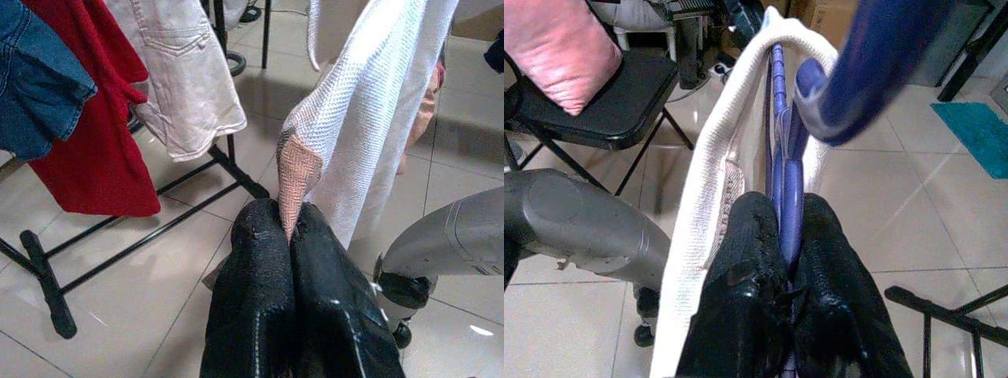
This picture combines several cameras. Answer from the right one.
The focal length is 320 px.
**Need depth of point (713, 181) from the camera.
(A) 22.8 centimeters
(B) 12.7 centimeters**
B

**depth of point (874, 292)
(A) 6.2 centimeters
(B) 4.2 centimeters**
A

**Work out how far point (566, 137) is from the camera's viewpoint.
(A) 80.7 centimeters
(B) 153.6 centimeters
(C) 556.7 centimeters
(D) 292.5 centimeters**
A

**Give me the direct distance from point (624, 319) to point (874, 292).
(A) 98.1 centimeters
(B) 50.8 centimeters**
A

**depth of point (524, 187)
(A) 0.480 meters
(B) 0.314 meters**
B

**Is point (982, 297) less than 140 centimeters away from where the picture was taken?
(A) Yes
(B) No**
A

